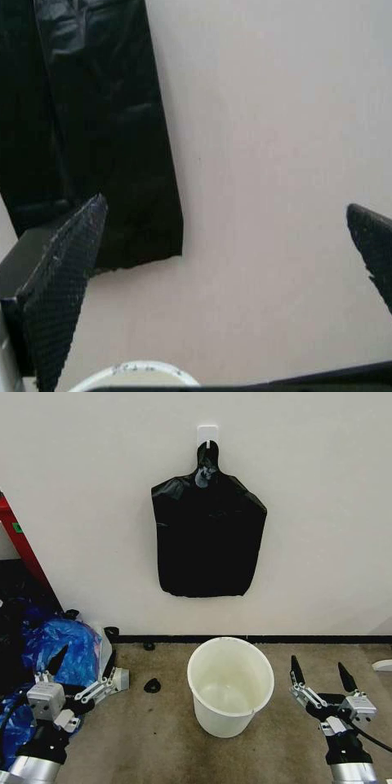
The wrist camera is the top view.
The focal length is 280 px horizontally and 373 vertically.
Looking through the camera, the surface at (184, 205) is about 534 millimeters away.
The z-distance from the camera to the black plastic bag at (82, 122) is 452 millimeters.
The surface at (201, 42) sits 473 millimeters from the camera.
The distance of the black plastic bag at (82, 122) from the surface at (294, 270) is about 445 millimeters.
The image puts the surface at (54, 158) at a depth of 469 millimeters.
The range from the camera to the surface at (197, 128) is 503 millimeters.
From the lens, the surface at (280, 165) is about 513 millimeters away.
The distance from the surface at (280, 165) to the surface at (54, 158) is 400 millimeters.
